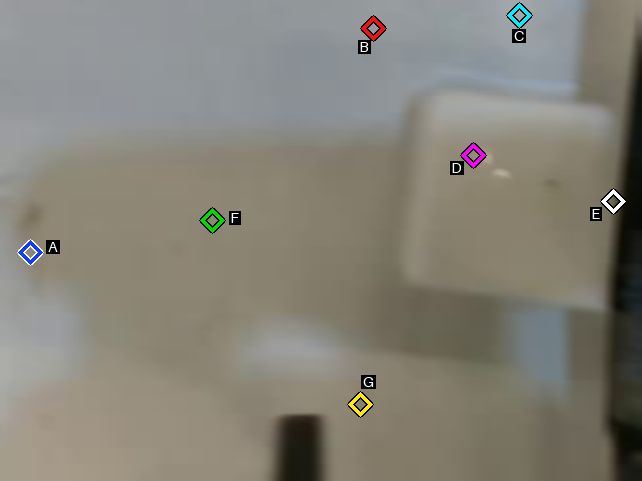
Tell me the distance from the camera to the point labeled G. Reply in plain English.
In this image, the depth of the point labeled G is roughly 21.7 cm.
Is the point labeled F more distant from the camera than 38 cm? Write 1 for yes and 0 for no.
0
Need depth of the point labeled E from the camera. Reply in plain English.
The distance between the lens and the point labeled E is 19.2 cm.
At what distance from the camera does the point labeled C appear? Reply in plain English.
The point labeled C sits 20.4 cm from the camera.
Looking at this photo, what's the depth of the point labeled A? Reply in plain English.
The depth of the point labeled A is 22.1 cm.
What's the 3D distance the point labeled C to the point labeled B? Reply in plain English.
Going straight from the point labeled C to the point labeled B covers 2.4 cm.
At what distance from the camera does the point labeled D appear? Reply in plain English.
In camera coordinates, the point labeled D has a depth of 19.4 cm.
